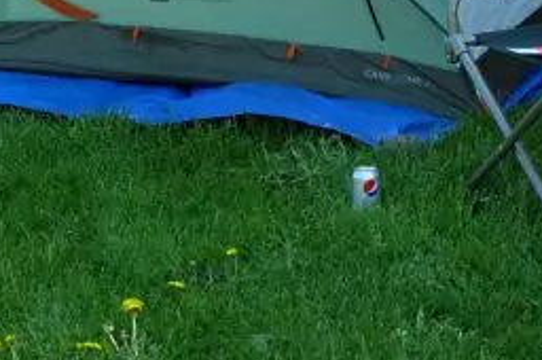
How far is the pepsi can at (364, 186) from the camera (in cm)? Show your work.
Opposite edges: (366, 165), (366, 208)
Actual span ≈ 9.7 cm
Span in pixels = 208 - 165 = 43 px
Focal length ≈ 1430 px
Depth = focal length * actual span / span in pixels = 1430 * 9.7 / 43 = 322.6 cm
